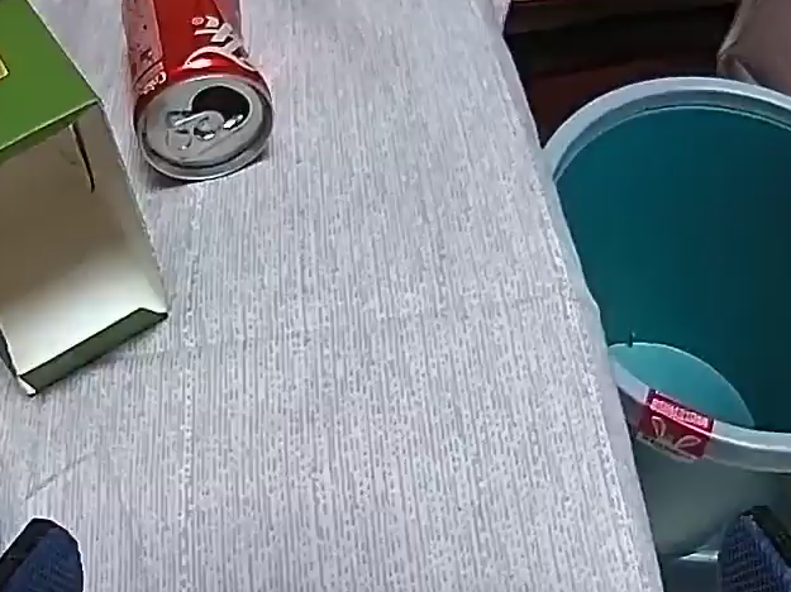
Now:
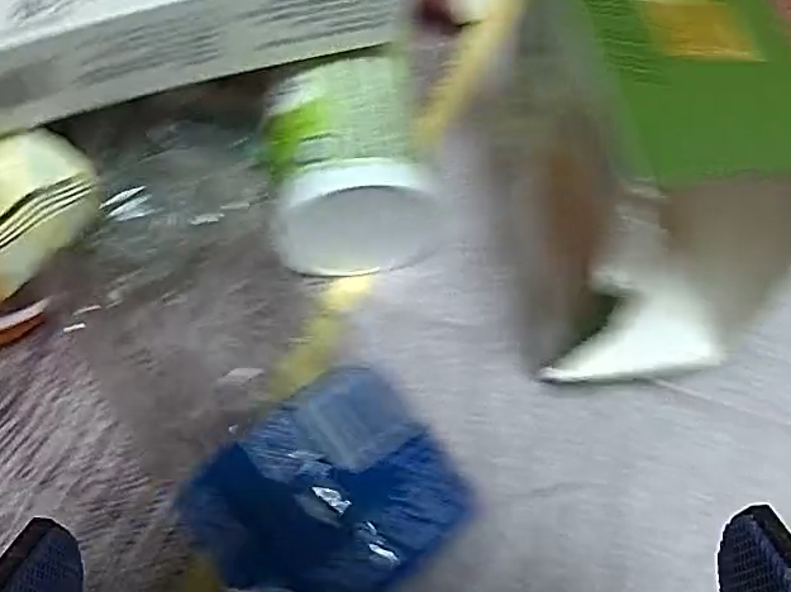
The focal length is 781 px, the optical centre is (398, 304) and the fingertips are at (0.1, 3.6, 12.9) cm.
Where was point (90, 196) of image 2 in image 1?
out of view
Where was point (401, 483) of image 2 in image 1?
out of view
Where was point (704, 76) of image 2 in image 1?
out of view
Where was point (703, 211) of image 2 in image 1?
out of view
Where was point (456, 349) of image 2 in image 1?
out of view
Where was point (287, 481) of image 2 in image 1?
out of view
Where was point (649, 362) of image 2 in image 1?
[72, 340]
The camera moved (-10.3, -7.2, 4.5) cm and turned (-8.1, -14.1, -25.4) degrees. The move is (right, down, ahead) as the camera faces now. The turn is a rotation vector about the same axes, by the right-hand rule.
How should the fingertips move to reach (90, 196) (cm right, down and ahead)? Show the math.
In image 1: out of view, so can't triangulate
Depth ≈ 20.3 cm
Right of the camera ≈ -8.5 cm
Down from the camera ≈ -3.0 cm
From the fingertips = (right, down, depth) - fingertips = (-8.5, -3.0, 20.3) - (0.1, 3.6, 12.9) = (-8.6, -6.6, 7.4) cm
Would closing now pinch that exact spot? no
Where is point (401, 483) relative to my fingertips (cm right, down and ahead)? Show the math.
In image 1: out of view, so can't triangulate
Depth ≈ 16.3 cm
Right of the camera = (x - centre x) * depth / focal length = (401 - 398) * 16.3 / 781 = 0.1 cm
Down from the camera = (y - centre y) * depth / focal length = (483 - 304) * 16.3 / 781 = 3.7 cm
From the fingertips = (right, down, depth) - fingertips = (0.1, 3.7, 16.3) - (0.1, 3.6, 12.9) = (0.0, 0.1, 3.4) cm
Would closing now pinch that exact spot? no
